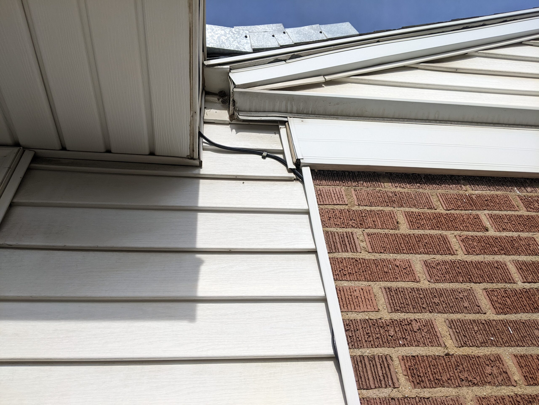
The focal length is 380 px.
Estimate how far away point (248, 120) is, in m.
1.085
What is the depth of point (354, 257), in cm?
84.8
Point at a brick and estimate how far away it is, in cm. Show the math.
Location: (455, 370)
Opposite edges: (402, 369), (507, 371)
Apparent span = √((507 - 402)² + (371 - 369)²) = 105 px
Actual span ≈ 20.5 cm
Depth = focal length · actual span / apparent span = 380 · 20.5 / 105 = 74.2 cm
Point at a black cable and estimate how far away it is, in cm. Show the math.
Location: (253, 152)
Opposite edges: (198, 135), (302, 176)
Apparent span = √((302 - 198)² + (176 - 135)²) = 112 px
Actual span ≈ 29.5 cm
Depth = focal length · actual span / apparent span = 380 · 29.5 / 112 = 100.1 cm
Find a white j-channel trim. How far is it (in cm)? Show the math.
Location: (116, 157)
Opposite edges: (33, 150), (198, 162)
Apparent span = √((198 - 33)² + (162 - 150)²) = 165 px
Actual span ≈ 40.8 cm
Depth = focal length · actual span / apparent span = 380 · 40.8 / 165 = 94.0 cm
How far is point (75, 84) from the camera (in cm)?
79.6
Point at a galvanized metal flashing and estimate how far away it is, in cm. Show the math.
Location: (226, 40)
Opposite edges: (206, 37), (250, 46)
Apparent span = √((250 - 206)² + (46 - 37)²) = 45 px
Actual span ≈ 14.6 cm
Depth = focal length · actual span / apparent span = 380 · 14.6 / 45 = 123.3 cm
